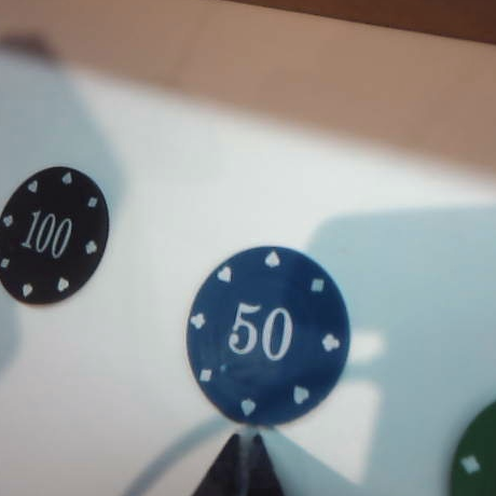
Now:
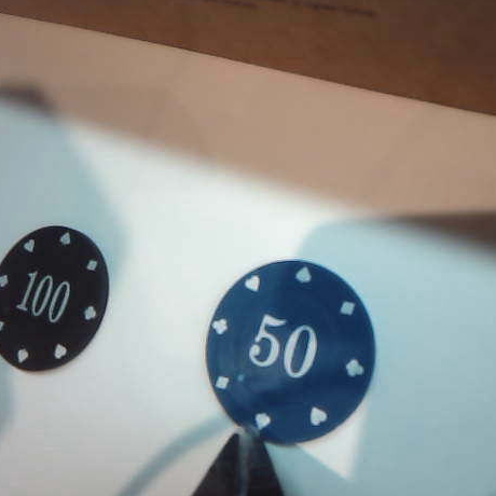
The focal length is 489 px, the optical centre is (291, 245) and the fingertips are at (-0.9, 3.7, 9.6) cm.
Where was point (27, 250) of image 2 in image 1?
[31, 191]
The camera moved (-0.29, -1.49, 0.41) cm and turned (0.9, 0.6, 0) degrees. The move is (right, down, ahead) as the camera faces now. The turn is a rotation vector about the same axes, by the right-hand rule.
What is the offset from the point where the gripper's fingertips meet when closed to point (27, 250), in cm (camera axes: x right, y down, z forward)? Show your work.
Same point in image 1: (31, 191)
Lens distortion: small
Without the rotation = (31, 191) rotated by (-0.9, -0.6, 0) degrees = (25, 198)
Shift in y = 198 − 250 = -52 px
Pixels from centre = 198 − 245 = -47 px
Depth = (focal length × move down − pixels from centre × move ahead) / shift = (489 × (-1.49) − (-47) × 0.41) / (-52) = (-728.61 − (-19.27)) / (-52) = -709.34 / (-52) = 13.6 cm
Right of the camera = (x − centre x) × depth / focal length = (27 − 291) × 13.6 / 489 = -7.3 cm
Down from the camera = (y − centre y) × depth / focal length = (250 − 245) × 13.6 / 489 = 0.1 cm
From the fingertips = (right, down, depth) − fingertips = (-7.3, 0.1, 13.6) − (-0.9, 3.7, 9.6) = (-6.4, -3.6, 4.0) cm
Is that point where the fingertips would close? no
